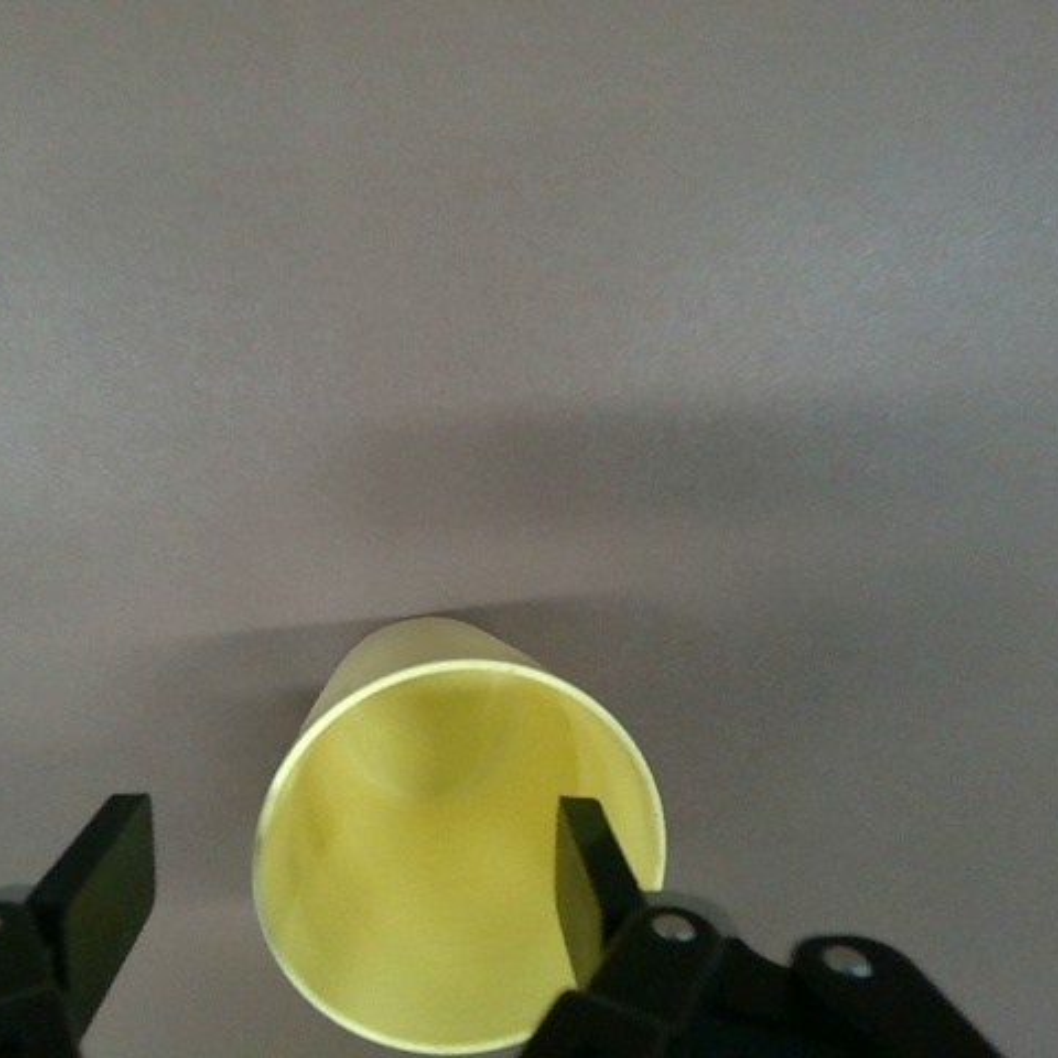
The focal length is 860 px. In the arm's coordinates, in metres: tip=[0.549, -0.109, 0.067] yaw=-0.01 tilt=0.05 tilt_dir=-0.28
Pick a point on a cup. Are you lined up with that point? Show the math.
Cup: pixel (406, 827)
Going straight down, the gripper lands at: (356, 743)
Gap right in the image: about 0.012 m
Gap up in the image: about -0.019 m
Image right, in the arm's axes = (cos(yaw), sin(yaw)) = (cos(-0.01), sin(-0.01)) = (1.000, -0.010)
Image up, in the arm's axes = (-sin(yaw), cos(yaw)) = (0.010, 1.000)
Move = gap right * image right + gap up * image up = 0.012 * (1.000, -0.010) + (-0.019) * (0.010, 1.000) = (0.012, -0.019) m
Target = tip + move = (0.549, -0.109) + (0.012, -0.019) = (0.561, -0.128) m
Length of the move = sqrt(0.012^2 + (-0.019)^2) = 0.022 m
Lined up (within 0.02 m)? 0.022 >= 0.02, so no
